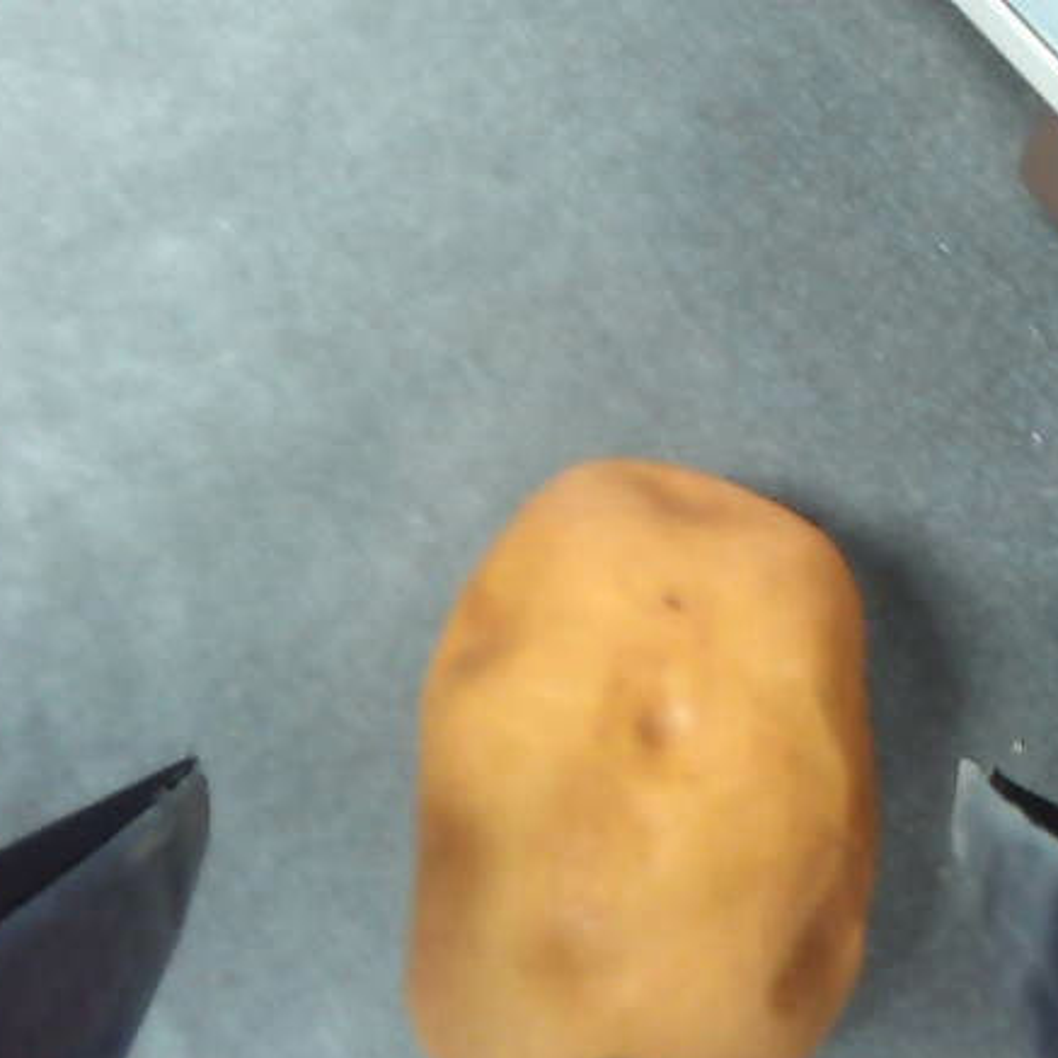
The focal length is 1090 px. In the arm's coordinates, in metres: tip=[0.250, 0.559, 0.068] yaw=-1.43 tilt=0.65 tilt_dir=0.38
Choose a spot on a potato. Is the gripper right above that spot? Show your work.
Potato: at (650, 829)
Where the gripper would land: (602, 789)
Offset right in the picture ≈ 0.006 m
Offset up in the picture ≈ -0.005 m
Picture right, in the arm's axes = (cos(yaw), sin(yaw)) = (cos(-1.43), sin(-1.43)) = (0.140, -0.990)
Picture up, in the arm's axes = (-sin(yaw), cos(yaw)) = (0.990, 0.140)
Move = offset right * picture right + offset up * picture up = 0.006 * (0.140, -0.990) + (-0.005) * (0.990, 0.140) = (-0.004, -0.007) m
Target = tip + move = (0.250, 0.559) + (-0.004, -0.007) = (0.246, 0.552) m
Distance to move = sqrt((-0.004)^2 + (-0.007)^2) = 0.008 m
Lined up (within 0.02 m)? 0.008 < 0.02, so yes
